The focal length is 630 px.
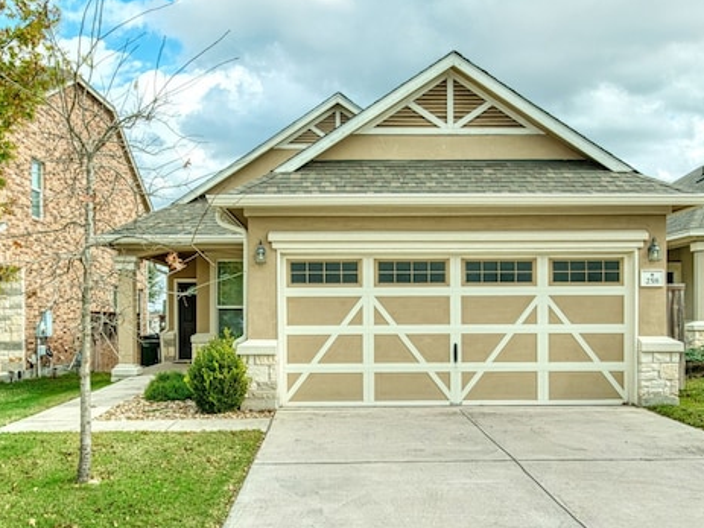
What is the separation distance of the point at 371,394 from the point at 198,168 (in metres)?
5.01

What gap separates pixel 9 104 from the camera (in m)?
6.86

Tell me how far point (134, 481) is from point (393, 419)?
13.2ft

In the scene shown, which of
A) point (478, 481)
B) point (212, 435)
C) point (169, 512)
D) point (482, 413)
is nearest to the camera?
point (169, 512)

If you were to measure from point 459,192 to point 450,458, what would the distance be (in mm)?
4206

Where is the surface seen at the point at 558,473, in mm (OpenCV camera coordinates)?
(2012, 2042, 6094)

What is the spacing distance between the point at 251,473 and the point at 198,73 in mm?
3906

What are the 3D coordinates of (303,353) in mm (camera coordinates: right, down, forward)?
(-762, 1407, 9815)

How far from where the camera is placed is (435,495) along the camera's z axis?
5461 mm

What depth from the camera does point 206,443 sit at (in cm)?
733

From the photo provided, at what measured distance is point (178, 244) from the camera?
40.4 ft

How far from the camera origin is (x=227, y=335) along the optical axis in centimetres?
988

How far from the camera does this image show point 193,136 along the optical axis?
627 cm

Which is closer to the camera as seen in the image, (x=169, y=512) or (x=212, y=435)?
(x=169, y=512)

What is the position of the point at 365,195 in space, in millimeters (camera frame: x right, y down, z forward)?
(203, -1014, 9313)

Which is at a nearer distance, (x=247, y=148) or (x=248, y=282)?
(x=248, y=282)

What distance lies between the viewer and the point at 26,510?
16.6 feet

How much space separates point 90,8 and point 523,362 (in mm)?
7660

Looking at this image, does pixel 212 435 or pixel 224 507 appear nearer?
pixel 224 507

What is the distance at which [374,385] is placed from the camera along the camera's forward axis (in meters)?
9.87

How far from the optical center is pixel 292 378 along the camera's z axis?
9.84 metres

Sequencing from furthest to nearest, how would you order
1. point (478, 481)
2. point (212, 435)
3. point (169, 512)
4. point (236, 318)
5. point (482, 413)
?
point (236, 318)
point (482, 413)
point (212, 435)
point (478, 481)
point (169, 512)

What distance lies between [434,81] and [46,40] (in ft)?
20.2
